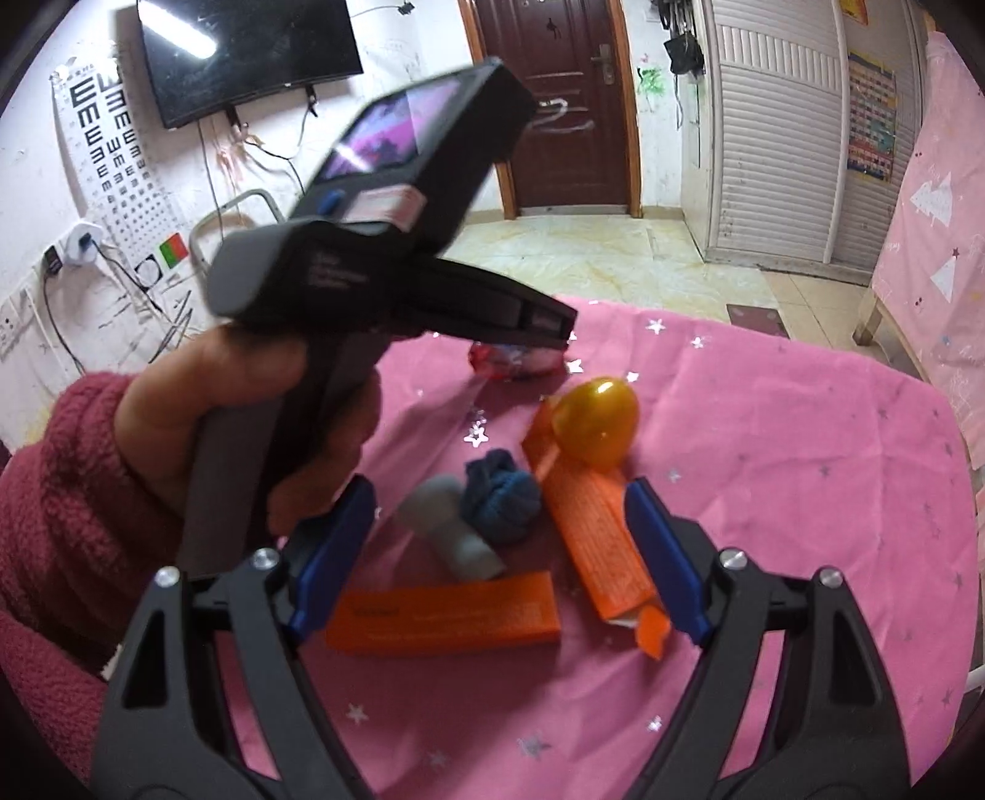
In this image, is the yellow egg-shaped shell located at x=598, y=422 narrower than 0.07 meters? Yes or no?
yes
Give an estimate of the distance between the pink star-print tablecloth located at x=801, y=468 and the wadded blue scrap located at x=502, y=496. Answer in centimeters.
About 15.6 centimeters, straight-line.
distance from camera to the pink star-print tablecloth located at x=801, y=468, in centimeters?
Its depth is about 14.8 centimeters.
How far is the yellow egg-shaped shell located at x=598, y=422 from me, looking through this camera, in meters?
That's 0.160 meters.
